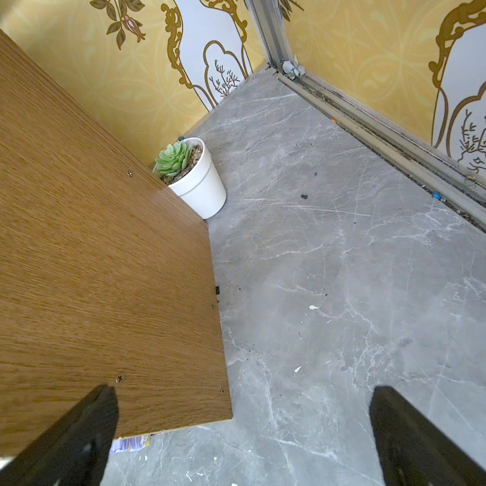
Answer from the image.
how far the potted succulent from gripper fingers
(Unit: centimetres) It measures 34.5 cm.
